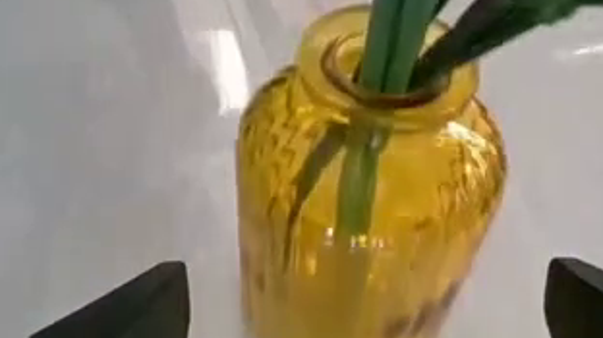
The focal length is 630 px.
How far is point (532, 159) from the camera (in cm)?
24.5
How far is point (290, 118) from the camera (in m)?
0.128
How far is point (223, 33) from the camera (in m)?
0.280
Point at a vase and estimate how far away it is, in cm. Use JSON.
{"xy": [346, 292], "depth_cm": 13.9}
